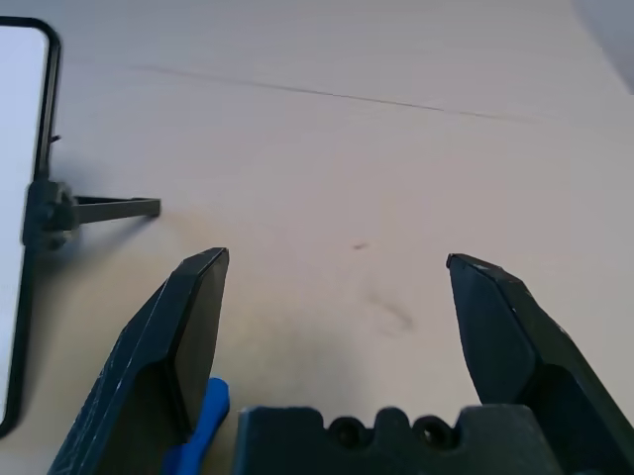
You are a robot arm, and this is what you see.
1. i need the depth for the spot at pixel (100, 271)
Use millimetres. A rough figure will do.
241
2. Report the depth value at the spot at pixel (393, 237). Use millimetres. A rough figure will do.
261
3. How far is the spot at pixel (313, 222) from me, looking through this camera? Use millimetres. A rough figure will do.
273
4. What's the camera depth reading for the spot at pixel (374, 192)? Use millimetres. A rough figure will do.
293
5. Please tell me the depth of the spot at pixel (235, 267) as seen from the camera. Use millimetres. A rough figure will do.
247
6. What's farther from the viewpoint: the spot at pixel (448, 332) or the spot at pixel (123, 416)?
spot at pixel (448, 332)
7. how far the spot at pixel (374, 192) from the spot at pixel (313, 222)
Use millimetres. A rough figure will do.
55
